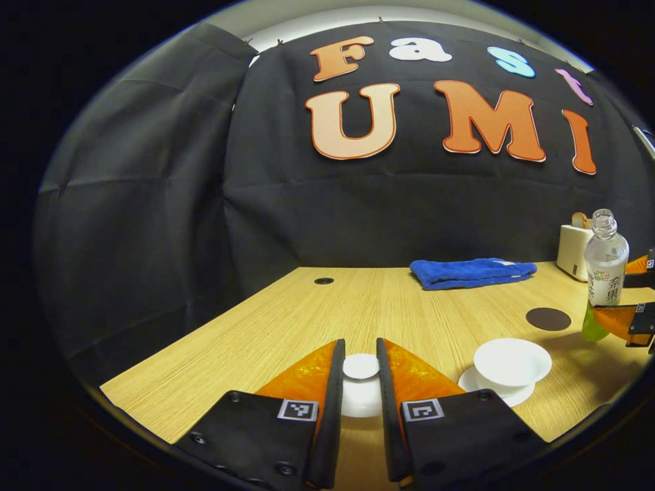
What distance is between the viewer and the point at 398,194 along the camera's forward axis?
59.0 centimetres

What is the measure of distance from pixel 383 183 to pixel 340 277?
1.095 ft

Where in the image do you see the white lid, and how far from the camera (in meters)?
(361, 367), 0.105 meters

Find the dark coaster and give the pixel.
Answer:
(548, 318)

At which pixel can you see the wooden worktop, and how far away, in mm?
(303, 320), 372 mm

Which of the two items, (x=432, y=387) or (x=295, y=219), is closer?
(x=432, y=387)

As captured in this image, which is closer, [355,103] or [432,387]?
[432,387]

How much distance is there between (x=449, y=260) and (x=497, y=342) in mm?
490

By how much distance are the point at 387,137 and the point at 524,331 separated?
63.1 centimetres

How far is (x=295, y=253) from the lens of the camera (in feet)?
2.402

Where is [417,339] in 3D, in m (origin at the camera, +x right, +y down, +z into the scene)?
(0.129, 0.161, 0.277)

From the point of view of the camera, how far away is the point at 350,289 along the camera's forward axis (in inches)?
20.79

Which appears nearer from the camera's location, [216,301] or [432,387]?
[432,387]

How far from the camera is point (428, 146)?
0.518 metres

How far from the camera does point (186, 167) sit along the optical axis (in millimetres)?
470

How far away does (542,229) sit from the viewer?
0.437 m

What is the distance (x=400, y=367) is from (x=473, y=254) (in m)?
0.619

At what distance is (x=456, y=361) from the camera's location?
204mm

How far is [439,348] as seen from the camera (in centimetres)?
24.3

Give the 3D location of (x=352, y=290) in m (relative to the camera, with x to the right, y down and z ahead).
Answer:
(0.059, 0.125, 0.517)
